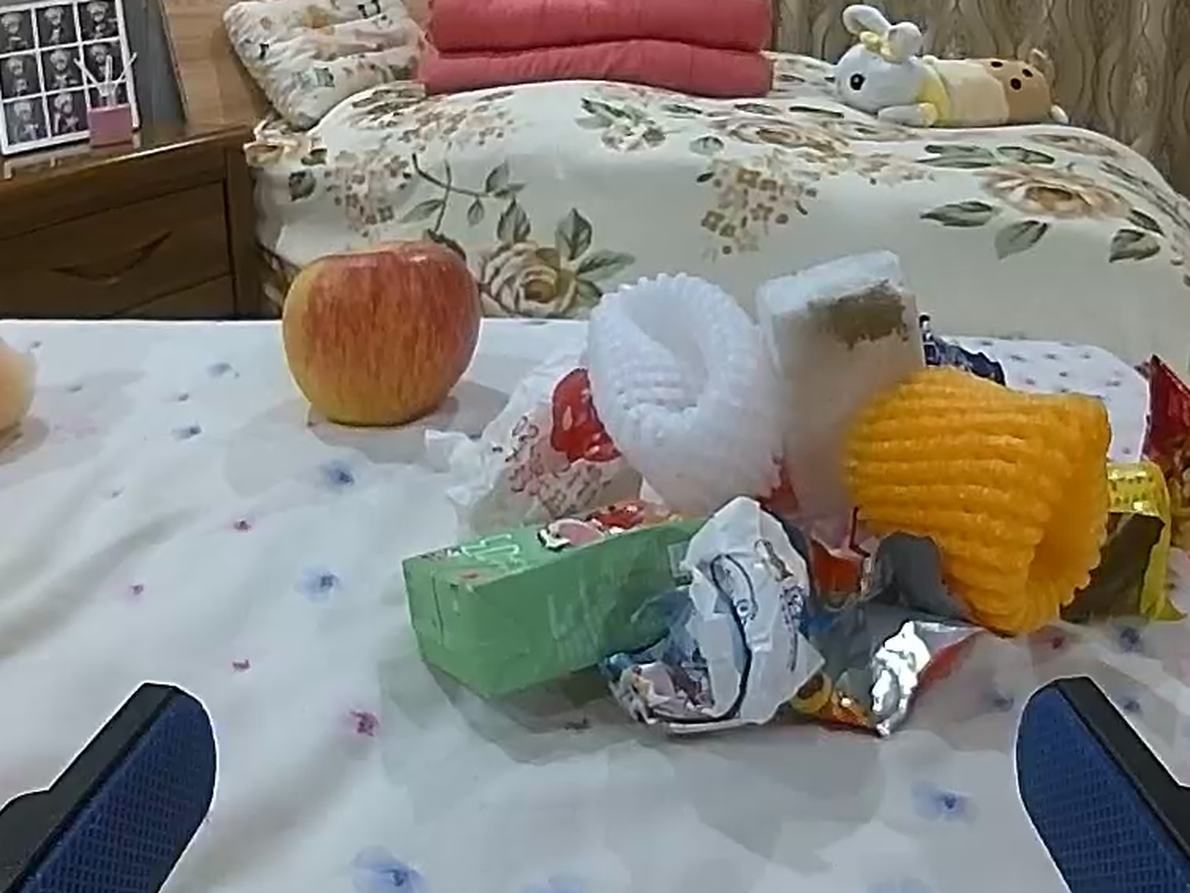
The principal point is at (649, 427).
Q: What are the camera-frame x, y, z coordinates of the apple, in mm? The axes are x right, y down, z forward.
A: (-97, -34, 405)
